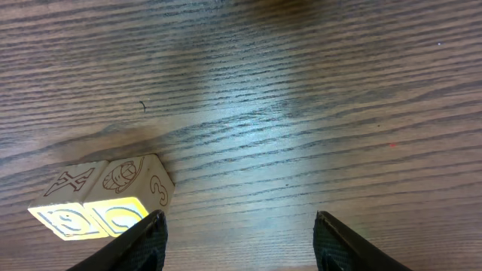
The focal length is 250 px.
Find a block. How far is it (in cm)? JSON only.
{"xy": [57, 209], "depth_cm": 12.0}
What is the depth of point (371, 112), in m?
0.116
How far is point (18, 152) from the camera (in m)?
0.138
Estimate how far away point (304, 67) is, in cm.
10.4
